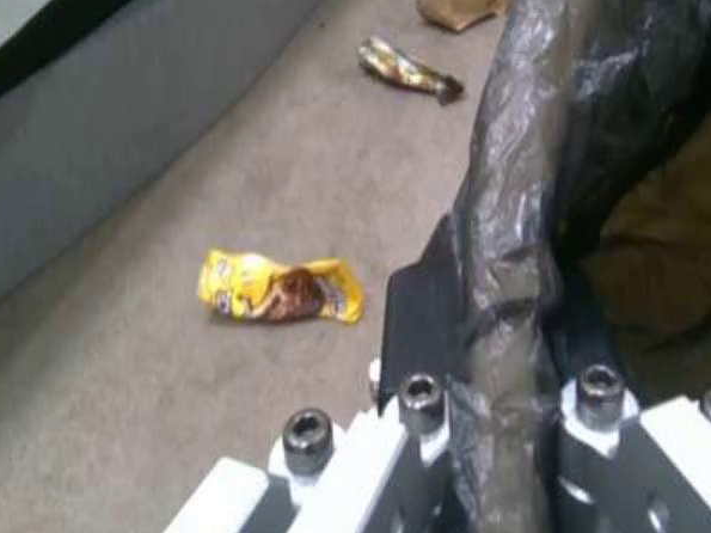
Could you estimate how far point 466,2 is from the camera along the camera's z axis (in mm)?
1050

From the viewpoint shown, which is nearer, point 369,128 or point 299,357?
point 299,357

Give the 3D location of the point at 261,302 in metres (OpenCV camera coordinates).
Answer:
(-0.100, 0.029, 0.654)

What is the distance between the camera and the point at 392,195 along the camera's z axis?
788mm

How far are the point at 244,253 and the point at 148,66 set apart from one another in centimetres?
23.1

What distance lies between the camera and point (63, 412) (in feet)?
2.021

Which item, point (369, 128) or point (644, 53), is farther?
point (369, 128)

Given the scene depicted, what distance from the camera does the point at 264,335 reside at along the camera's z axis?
25.66 inches

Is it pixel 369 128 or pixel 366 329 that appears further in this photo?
pixel 369 128

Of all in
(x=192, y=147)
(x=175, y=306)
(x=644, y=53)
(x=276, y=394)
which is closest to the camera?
(x=644, y=53)

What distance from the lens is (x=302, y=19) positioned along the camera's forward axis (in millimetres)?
1078

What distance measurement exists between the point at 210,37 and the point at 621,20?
2.635ft

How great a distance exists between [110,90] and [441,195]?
429mm

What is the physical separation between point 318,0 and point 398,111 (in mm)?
318

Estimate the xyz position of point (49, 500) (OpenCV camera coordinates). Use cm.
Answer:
(-27.0, 15.6, 55.9)

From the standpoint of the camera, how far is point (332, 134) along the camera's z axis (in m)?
0.884

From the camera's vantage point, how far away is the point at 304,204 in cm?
78.9

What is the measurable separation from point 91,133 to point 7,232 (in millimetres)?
124

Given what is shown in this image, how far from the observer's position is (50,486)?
56.6 cm

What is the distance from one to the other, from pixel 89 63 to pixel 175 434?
0.353 meters

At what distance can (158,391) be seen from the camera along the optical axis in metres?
0.627

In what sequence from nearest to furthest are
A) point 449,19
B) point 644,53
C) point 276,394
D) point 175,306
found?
1. point 644,53
2. point 276,394
3. point 175,306
4. point 449,19

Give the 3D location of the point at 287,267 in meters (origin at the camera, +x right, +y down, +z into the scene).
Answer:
(-0.074, 0.000, 0.668)
